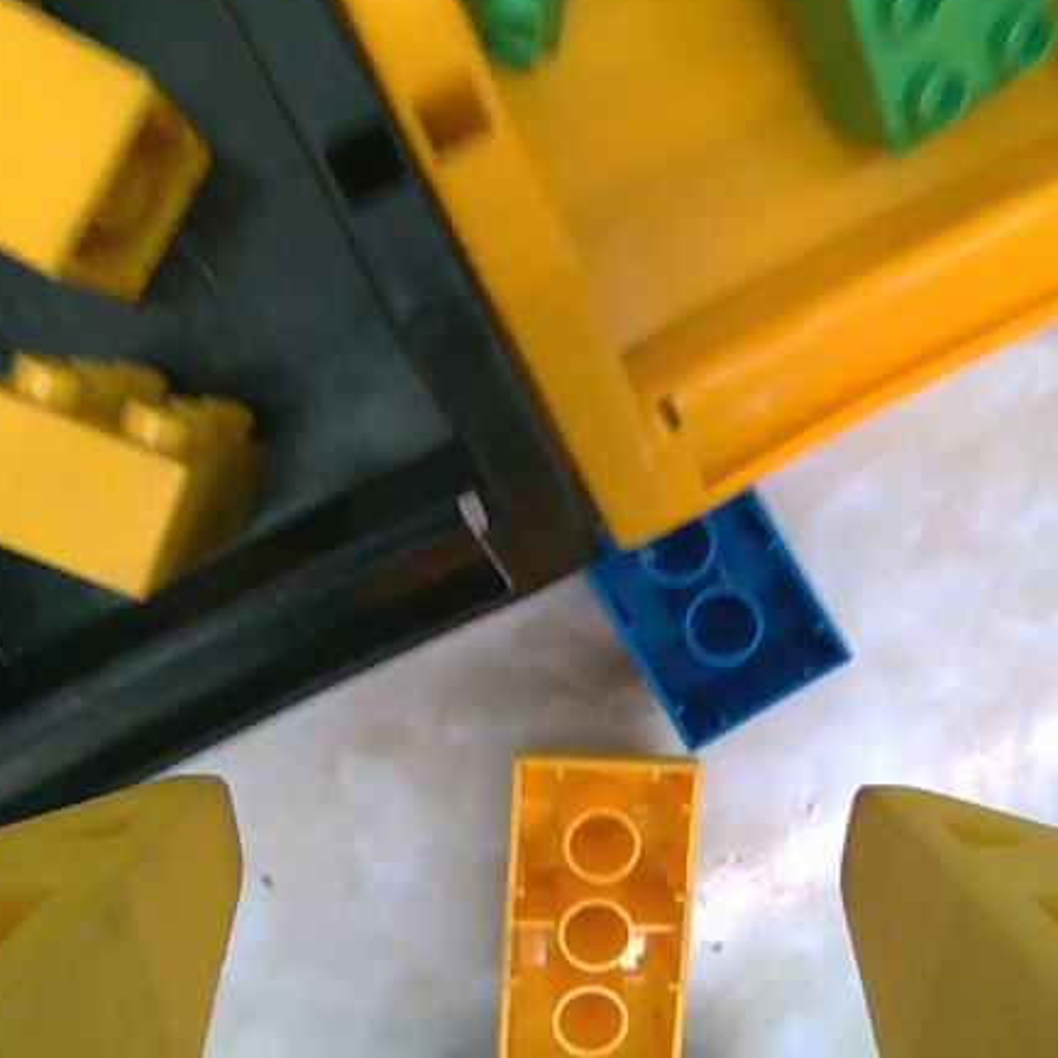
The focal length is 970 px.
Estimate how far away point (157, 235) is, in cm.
16.4
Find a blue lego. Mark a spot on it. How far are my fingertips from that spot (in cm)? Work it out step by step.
Where the fingertips would meet: at (541, 830), depth ≈ 9.4 cm
Blue lego: at (726, 629), depth ≈ 16.2 cm
Ahead = object depth - fingertip depth = 16.2 - 9.4 = 6.8 cm
Right of the fingertips ≈ 3.2 cm
Down from the fingertips ≈ -0.9 cm
Total distance = √(ahead² + right² + down²) = √(6.8² + 3.2² + (-0.9)²) = 7.6 cm
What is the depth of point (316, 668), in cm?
14.6
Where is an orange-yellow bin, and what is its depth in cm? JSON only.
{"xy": [714, 277], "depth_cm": 17.1}
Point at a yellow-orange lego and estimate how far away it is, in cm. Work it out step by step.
Position in the image: (602, 824)
Edge pixels: (506, 904), (687, 913)
Apparent size = √((687 - 506)² + (913 - 904)²) = 181 px
Real size ≈ 3.1 cm
Depth = focal length × real size / apparent size = 970 × 3.1 / 181 = 16.6 cm
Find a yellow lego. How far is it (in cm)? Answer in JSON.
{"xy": [69, 465], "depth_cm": 12.6}
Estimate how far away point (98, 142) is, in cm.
13.5
